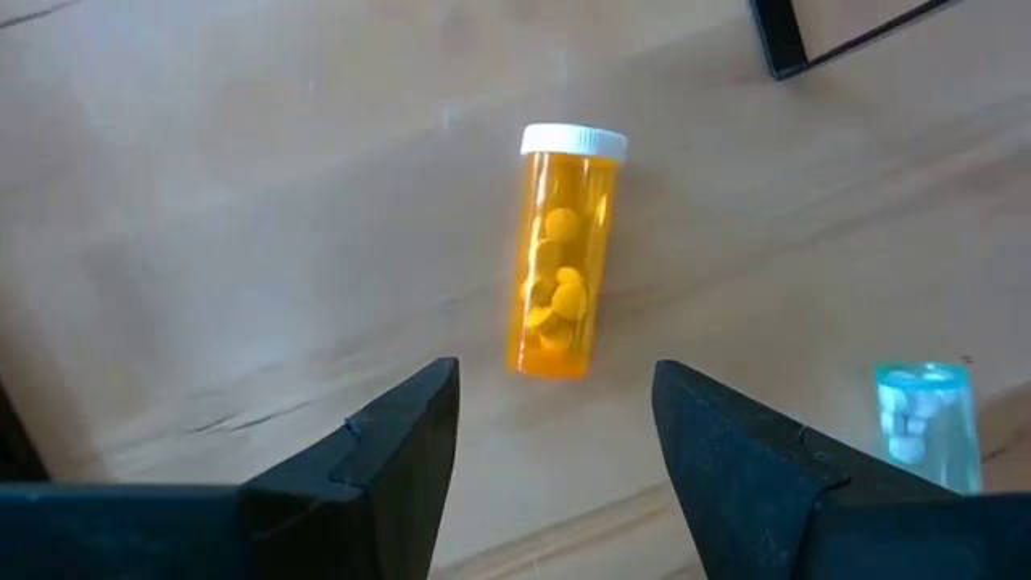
So how far away from us is the orange bottle near x=563, y=253 in this picture?
14.1cm
Guess how far the pale green bottle near x=927, y=418 is from the lens.
15.6cm
What's the span of the orange bottle near x=563, y=253 along its longest direction?
6.7cm
